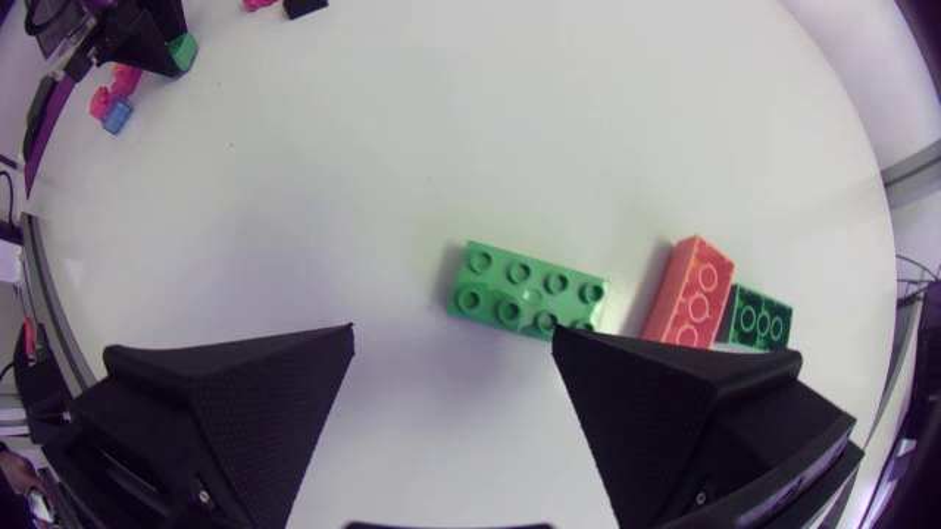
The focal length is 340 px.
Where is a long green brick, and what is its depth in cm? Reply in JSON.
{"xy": [528, 288], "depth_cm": 13.1}
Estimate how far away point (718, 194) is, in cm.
15.7
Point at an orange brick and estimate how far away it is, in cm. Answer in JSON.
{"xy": [694, 296], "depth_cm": 12.6}
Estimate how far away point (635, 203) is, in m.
0.156
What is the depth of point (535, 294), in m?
0.131
